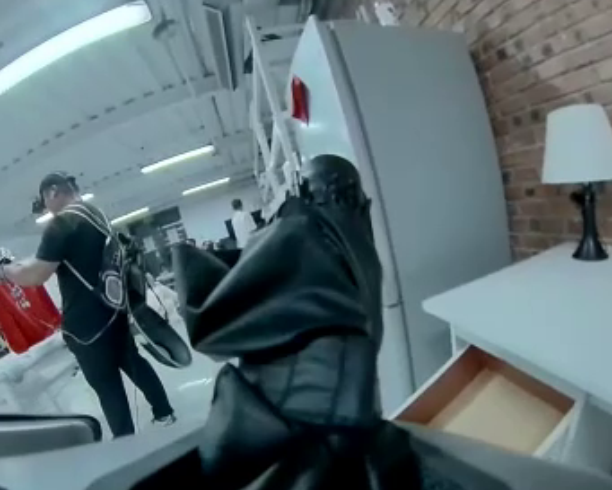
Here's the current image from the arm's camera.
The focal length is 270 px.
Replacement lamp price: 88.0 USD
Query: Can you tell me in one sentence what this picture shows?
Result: A black, fabric-like covered object fills the middle of an indoor workspace, with a person wearing a headset and backpack on the left, and a tall pale cabinet or fridge, an open drawer and a white-shaded lamp by a brick wall on the right.
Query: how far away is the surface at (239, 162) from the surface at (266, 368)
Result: About 399.7 cm apart.
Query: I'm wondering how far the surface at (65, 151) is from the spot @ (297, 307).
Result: That's roughly 400.1 cm.
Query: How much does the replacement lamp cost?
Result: The replacement lamp costs 88.0 USD.
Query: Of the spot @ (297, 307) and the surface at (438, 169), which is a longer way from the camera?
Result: The farther one is the surface at (438, 169).
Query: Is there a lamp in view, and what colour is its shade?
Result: Yes, there is a lamp with a white shade.
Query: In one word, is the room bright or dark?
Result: Bright
